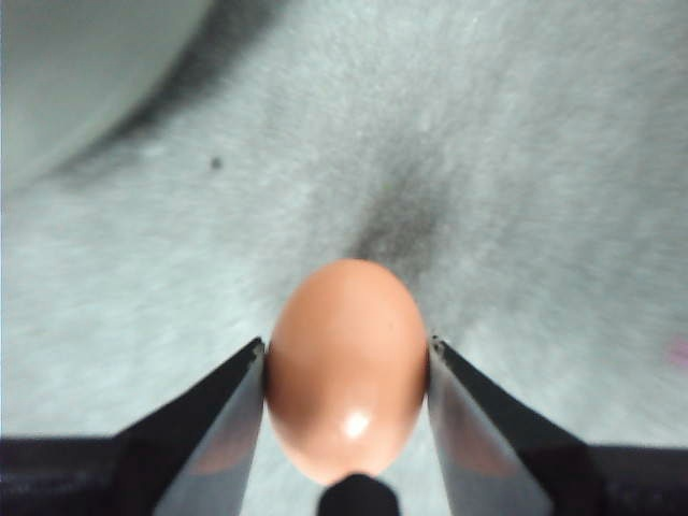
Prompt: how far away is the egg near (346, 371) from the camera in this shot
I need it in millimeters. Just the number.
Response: 106

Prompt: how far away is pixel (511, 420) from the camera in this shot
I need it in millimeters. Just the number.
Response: 90

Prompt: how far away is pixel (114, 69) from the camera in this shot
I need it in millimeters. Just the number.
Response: 116

